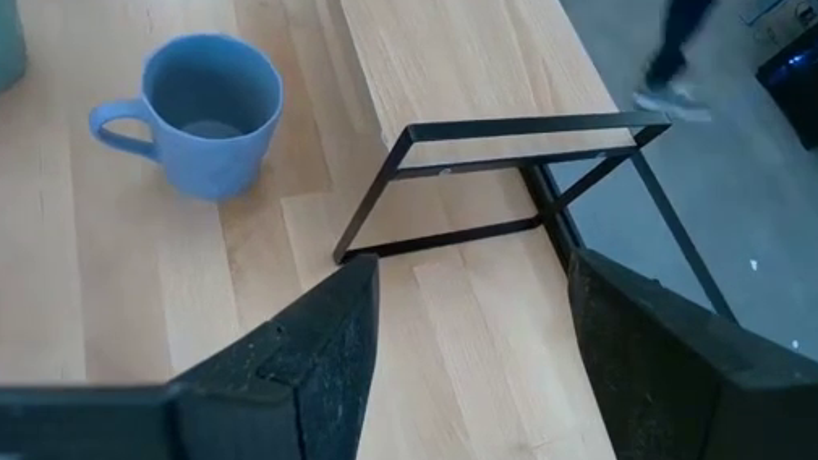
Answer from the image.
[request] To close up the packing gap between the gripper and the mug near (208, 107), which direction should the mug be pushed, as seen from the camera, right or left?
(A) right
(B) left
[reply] (A)
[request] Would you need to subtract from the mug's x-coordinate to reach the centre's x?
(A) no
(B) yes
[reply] (A)
